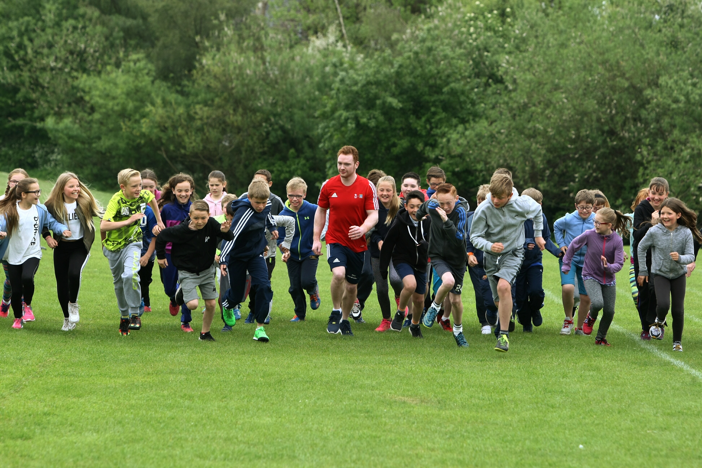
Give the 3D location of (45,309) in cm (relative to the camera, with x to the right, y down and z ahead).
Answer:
(-455, 112, 2256)

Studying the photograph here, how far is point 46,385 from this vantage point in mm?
13289

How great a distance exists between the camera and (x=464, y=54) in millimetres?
79125

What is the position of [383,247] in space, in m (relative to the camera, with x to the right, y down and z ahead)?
(0.40, 0.17, 18.42)

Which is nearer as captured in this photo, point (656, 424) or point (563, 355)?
point (656, 424)

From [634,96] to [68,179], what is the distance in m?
45.7

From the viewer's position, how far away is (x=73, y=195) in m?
18.7

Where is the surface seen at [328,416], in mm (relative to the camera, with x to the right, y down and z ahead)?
(-175, 1412, 11703)

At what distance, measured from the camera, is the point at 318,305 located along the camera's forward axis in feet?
77.0

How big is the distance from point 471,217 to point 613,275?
2.12m

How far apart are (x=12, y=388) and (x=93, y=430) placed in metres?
2.45

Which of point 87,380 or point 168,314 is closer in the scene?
point 87,380

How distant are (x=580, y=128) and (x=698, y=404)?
51.1 metres

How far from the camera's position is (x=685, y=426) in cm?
1134

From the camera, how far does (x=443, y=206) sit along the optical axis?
17.7 metres

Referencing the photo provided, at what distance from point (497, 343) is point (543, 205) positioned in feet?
180

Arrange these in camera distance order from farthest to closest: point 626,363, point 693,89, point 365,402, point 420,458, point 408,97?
point 408,97 → point 693,89 → point 626,363 → point 365,402 → point 420,458

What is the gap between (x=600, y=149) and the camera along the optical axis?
6372 cm

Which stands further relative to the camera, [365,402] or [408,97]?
[408,97]

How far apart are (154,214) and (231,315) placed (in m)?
1.67

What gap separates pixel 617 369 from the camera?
603 inches

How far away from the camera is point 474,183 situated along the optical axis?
75.4 m

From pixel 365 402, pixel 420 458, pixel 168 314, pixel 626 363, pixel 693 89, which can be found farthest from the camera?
pixel 693 89
